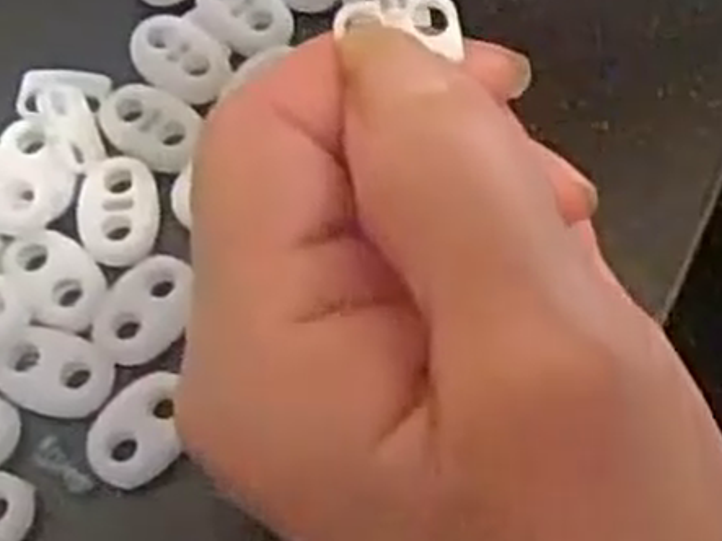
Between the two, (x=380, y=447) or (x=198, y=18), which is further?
(x=198, y=18)

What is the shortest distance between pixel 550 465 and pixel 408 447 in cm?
1.7

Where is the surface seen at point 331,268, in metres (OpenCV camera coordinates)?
(-0.004, 0.000, 0.165)

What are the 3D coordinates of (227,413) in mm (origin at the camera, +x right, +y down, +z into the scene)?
(-17, 18, 163)

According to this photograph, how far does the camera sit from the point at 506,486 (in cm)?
15.3

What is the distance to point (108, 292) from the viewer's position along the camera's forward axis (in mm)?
241

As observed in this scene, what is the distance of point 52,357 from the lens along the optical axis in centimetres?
23.6

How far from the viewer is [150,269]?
0.794ft

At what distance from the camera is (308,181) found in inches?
6.76

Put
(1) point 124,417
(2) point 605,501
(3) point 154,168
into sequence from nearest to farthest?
(2) point 605,501, (1) point 124,417, (3) point 154,168

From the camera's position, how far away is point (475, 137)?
0.161 m

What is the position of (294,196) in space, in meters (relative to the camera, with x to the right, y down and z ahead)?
(-0.009, -0.010, 0.170)

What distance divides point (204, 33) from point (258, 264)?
0.368 ft

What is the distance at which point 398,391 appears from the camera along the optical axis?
0.518 feet

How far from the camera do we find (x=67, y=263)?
9.59 inches

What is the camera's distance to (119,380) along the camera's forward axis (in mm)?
235

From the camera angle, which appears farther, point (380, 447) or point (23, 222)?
point (23, 222)

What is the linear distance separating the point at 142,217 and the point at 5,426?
46mm

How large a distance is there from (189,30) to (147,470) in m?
0.092

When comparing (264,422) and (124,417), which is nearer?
(264,422)

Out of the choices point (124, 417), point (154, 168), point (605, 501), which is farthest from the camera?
point (154, 168)

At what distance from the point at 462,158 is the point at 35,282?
0.363ft
